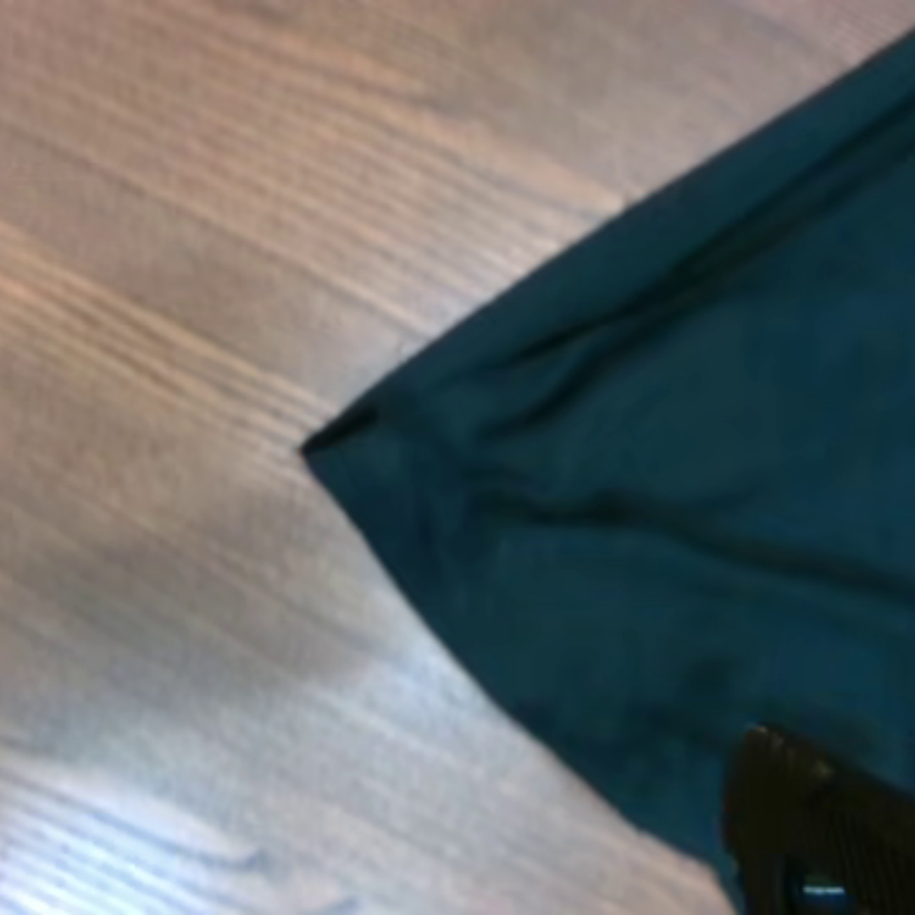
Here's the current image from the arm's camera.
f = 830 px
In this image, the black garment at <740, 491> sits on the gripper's right.
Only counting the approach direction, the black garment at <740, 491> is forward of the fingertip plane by 20.7 cm.
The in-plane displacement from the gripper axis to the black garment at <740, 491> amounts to 15.3 cm right and 7.7 cm down.
